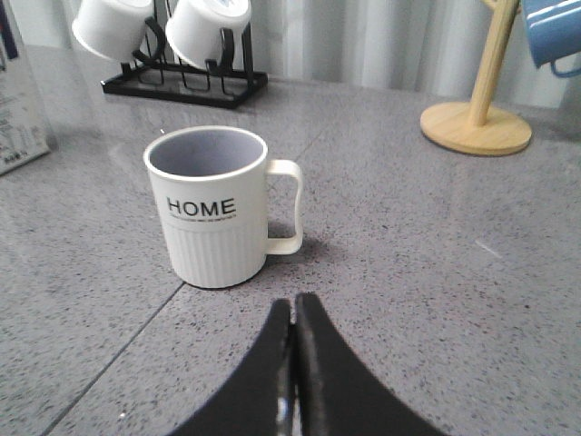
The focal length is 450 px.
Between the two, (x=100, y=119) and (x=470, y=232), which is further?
(x=100, y=119)

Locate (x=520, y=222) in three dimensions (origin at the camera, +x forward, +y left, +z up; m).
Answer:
(0.398, -0.206, -0.014)

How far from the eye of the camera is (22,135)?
1.599 ft

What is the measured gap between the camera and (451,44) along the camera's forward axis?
2.158 feet

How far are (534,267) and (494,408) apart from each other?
0.457ft

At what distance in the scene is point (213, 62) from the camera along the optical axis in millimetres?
595

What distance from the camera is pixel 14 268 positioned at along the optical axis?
35.2 centimetres

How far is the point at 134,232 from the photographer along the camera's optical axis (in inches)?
15.32

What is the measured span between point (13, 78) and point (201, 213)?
1.036 feet

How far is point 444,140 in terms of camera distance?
0.516m

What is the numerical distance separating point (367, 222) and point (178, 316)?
0.183 meters

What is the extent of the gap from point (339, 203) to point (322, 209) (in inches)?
0.73

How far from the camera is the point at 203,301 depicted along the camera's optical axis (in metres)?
0.320

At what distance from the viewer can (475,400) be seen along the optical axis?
0.256 meters

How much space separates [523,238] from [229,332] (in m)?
0.258

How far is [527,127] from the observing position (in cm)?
54.1

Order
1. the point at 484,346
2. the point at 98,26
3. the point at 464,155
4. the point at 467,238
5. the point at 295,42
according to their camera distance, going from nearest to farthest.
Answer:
1. the point at 484,346
2. the point at 467,238
3. the point at 464,155
4. the point at 98,26
5. the point at 295,42

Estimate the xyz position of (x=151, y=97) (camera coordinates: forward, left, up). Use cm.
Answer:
(66.5, 20.2, 16.3)

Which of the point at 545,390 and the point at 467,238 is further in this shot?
the point at 467,238

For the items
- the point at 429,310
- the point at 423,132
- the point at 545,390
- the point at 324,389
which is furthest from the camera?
the point at 423,132

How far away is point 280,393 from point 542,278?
32.9 centimetres

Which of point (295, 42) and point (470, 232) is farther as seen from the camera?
point (295, 42)

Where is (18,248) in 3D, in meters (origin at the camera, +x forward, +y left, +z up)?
(0.373, 0.223, -0.034)
